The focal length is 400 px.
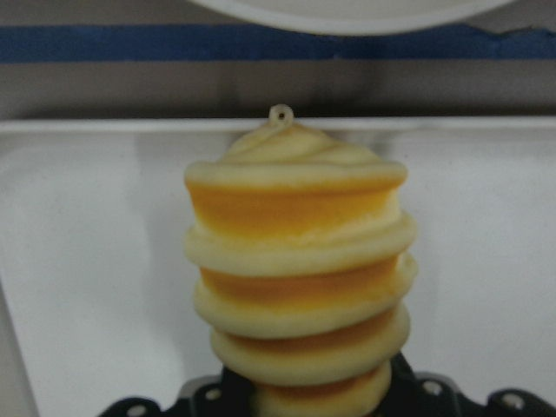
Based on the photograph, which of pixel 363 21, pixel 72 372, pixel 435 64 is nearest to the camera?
pixel 363 21

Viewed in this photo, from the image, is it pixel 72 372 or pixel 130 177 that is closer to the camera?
pixel 130 177

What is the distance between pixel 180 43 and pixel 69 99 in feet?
0.125

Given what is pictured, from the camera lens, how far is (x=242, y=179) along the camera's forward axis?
91 millimetres

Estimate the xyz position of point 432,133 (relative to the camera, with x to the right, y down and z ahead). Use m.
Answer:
(0.048, -0.024, 0.127)

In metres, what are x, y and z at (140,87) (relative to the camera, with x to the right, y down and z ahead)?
(-0.042, -0.036, 0.122)

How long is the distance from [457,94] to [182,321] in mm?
122

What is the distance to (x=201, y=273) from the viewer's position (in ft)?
0.342

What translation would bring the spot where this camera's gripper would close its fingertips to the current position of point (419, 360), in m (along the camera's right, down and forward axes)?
(0.044, 0.003, 0.001)

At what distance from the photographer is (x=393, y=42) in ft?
0.394

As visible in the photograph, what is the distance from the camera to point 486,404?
3.87 inches

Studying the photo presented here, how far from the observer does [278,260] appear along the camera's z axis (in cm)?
9.2

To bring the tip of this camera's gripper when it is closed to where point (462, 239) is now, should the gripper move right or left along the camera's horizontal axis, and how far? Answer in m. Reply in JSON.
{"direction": "right", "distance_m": 0.053}

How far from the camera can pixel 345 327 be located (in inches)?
3.95

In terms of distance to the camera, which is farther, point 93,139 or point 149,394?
point 149,394

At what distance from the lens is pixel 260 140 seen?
10.3 cm

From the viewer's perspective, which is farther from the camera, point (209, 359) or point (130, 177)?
point (209, 359)

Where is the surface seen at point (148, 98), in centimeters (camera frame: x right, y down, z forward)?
(-4.0, -3.3, 12.3)

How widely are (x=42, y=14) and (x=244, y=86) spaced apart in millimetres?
60

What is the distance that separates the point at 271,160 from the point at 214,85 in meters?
0.040

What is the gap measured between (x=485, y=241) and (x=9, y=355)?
0.583 feet

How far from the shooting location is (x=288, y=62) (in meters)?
0.121

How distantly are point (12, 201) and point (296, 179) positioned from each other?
99 millimetres

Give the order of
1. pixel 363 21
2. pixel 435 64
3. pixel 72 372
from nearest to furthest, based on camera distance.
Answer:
pixel 363 21 < pixel 435 64 < pixel 72 372

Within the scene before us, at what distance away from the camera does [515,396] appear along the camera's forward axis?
0.319 ft

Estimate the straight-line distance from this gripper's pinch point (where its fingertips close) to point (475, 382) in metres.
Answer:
0.070
